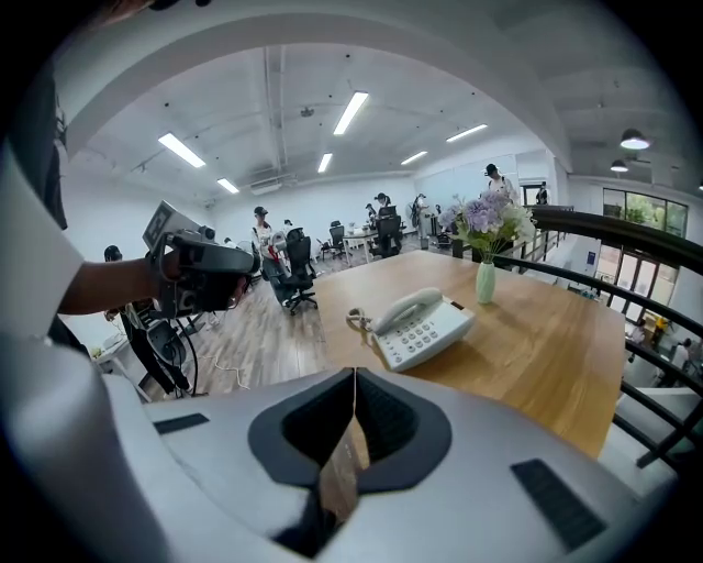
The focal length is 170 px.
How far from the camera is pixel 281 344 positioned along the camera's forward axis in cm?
173.2

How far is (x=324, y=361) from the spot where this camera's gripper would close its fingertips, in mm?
1464

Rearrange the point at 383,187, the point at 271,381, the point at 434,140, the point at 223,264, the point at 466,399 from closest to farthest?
the point at 466,399, the point at 223,264, the point at 271,381, the point at 434,140, the point at 383,187

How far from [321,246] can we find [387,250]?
2.89 meters

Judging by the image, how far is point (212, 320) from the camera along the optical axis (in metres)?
2.52

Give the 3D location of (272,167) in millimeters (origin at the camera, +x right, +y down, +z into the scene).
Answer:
(-2292, -3305, 3851)

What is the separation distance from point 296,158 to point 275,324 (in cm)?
438.5

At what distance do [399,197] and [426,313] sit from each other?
6081mm

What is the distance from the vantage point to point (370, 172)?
4905 mm

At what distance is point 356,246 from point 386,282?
14.892 feet

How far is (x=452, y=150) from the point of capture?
374.5cm

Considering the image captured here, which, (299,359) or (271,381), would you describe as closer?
(271,381)

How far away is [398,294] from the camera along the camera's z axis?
619mm

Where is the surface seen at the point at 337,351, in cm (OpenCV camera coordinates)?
(-4.1, 17.1, 40.6)

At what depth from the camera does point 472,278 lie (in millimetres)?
589

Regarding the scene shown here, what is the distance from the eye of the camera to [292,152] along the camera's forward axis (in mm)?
3449

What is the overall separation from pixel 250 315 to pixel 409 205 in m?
5.76

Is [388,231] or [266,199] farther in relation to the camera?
[266,199]

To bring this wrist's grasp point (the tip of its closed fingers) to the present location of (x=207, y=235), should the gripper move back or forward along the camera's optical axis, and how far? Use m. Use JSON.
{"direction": "forward", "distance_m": 0.093}

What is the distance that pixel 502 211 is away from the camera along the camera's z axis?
0.925ft

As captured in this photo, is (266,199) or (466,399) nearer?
(466,399)

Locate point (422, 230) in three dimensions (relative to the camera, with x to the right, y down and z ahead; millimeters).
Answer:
(2220, -1757, 5024)

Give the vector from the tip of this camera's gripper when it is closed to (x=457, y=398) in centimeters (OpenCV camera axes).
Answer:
(5.8, 0.3, -4.3)

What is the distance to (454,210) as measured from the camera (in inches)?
13.74

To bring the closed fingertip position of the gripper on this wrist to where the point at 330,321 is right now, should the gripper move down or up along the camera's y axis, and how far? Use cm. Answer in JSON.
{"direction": "down", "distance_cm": 7.3}

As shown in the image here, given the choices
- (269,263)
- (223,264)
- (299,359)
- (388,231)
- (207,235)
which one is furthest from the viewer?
(388,231)

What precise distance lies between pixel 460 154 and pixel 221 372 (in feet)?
22.80
